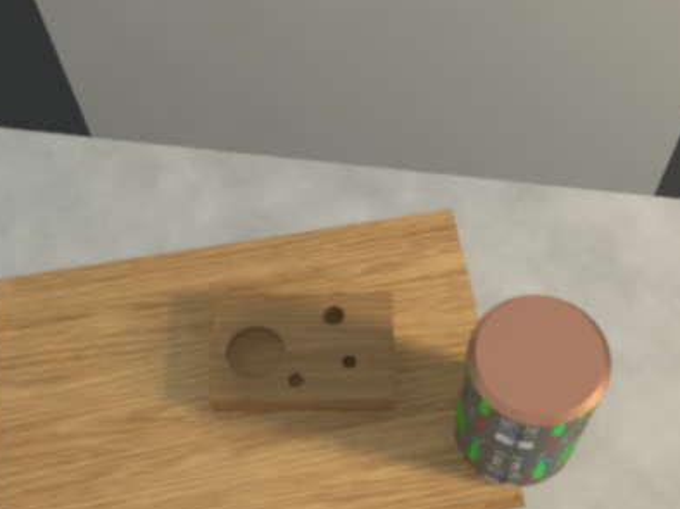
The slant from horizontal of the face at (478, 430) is 90°.
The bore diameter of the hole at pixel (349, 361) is 1 centimetre.
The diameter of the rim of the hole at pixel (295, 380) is 1 centimetre.
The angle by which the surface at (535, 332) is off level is 0°.
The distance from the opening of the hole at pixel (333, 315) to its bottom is 1 centimetre.
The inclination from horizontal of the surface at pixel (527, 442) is 90°.
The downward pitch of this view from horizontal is 60°.
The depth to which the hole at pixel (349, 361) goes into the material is 1 centimetre.
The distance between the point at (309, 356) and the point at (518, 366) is 15 centimetres.
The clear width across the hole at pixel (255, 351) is 4 centimetres.
